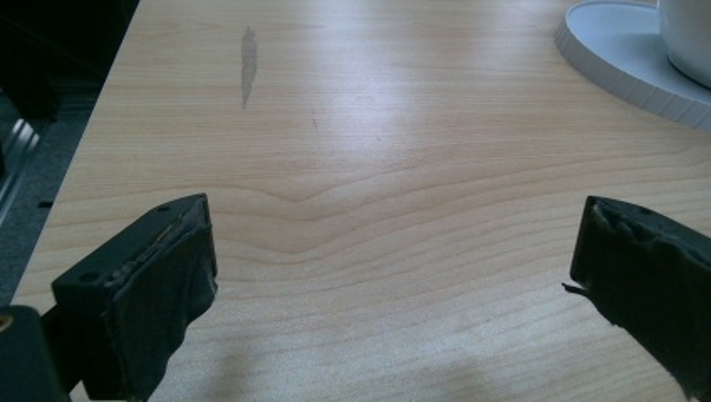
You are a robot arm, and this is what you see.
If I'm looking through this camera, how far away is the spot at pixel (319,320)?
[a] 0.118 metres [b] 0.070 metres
a
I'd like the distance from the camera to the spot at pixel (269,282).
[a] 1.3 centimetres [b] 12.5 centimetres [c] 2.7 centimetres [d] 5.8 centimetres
b
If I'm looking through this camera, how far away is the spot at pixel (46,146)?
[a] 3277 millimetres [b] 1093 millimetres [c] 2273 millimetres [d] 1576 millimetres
b
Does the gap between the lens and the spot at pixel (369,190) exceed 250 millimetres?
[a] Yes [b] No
b
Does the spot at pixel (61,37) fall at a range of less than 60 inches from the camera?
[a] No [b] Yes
b
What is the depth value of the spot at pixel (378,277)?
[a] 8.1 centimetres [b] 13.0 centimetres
b
